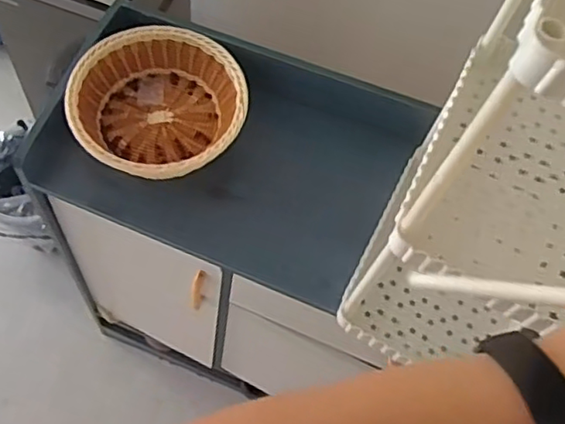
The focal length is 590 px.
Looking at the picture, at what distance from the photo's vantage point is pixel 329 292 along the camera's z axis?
2.807 ft

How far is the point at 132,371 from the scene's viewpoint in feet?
5.163

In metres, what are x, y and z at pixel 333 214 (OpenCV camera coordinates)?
(0.069, -0.002, 0.867)

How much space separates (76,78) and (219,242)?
309 millimetres

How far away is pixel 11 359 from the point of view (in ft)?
4.880

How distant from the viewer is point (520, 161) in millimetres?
617

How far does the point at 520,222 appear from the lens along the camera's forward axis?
0.580 meters

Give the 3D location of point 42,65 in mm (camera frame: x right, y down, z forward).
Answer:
(-661, -402, 1531)

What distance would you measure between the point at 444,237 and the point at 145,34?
0.532 metres

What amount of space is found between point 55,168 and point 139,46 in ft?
0.714

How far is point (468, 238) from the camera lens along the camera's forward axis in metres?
0.562

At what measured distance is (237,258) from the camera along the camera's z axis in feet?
2.869

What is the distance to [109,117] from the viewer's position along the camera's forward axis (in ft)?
2.773

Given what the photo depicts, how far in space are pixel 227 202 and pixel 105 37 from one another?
0.300 metres

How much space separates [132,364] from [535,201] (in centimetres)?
122.6

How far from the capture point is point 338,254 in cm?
86.4

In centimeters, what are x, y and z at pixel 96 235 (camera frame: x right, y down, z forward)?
(-40.0, 4.4, 125.9)

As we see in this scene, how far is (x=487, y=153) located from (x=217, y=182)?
0.390 m
